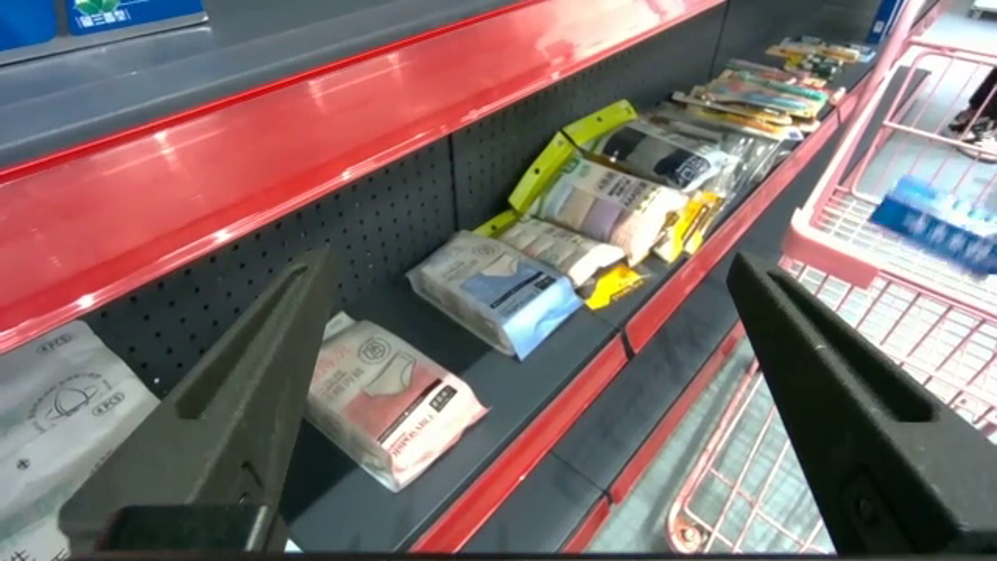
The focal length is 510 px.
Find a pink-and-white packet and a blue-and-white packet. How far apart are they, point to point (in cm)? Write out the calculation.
Pink-and-white packet: pixel (390, 401), depth ~ 51.2 cm
Blue-and-white packet: pixel (502, 289), depth ~ 62.1 cm
Offset in the image plane ~ 16.0 cm
Depth offset = 62.1 - 51.2 = 10.9 cm
Straight-line distance = sqrt(offset in the image plane**2 + depth offset**2) = sqrt(16.0**2 + 10.9**2) = 19.4 cm
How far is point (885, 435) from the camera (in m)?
0.07
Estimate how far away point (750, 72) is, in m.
1.15
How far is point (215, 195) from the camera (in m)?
0.16
